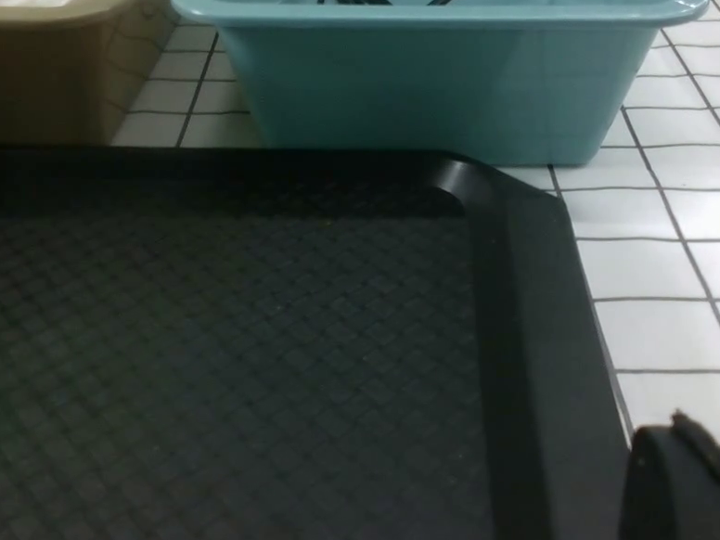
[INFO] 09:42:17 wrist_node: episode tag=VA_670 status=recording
How far is the surface at (376, 21) from where the picture was taken?
=> Around 34.8 cm.
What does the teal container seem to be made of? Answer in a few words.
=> Smooth plastic
Which is farther from the spot the photo was taken from, the black diamond-textured tray at (136, 363) or the blue bin at (433, 75)?
=> The blue bin, it's more distant.
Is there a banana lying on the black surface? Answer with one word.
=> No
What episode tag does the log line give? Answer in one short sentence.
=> The episode tag is VA_670.
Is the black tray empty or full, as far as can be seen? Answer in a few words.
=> Empty, as far as visible
